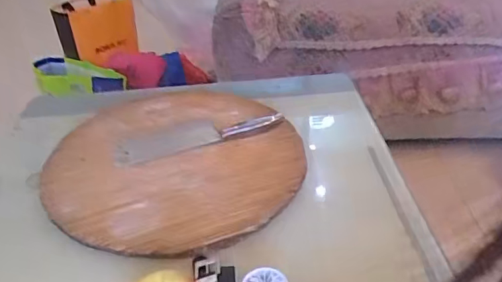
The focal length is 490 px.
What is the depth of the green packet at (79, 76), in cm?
156.0
